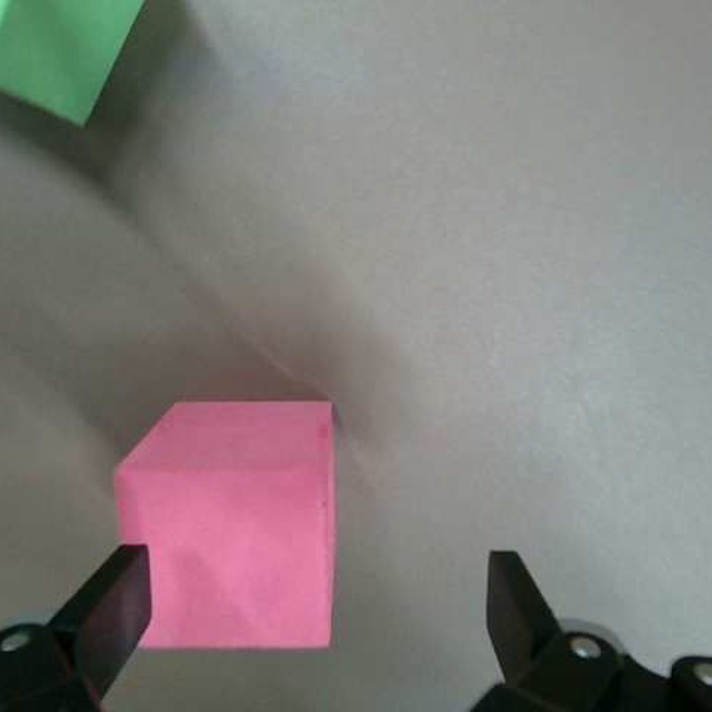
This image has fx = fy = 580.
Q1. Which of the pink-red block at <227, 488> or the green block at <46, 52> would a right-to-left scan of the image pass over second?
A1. the green block

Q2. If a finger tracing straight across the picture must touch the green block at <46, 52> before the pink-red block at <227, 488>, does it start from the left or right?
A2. left

